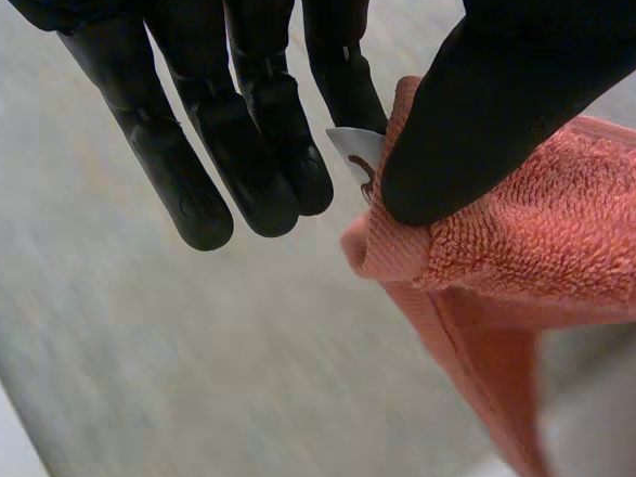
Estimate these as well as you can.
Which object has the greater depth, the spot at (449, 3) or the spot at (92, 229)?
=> spot at (449, 3)
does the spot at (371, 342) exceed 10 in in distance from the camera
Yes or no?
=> Yes.
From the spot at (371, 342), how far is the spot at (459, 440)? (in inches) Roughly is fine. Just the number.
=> 6
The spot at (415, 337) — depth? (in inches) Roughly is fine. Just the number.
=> 21
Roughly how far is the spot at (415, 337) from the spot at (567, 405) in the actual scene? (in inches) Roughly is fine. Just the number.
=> 8
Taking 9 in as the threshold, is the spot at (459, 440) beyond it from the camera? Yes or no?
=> Yes.
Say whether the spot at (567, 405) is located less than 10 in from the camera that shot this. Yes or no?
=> No.
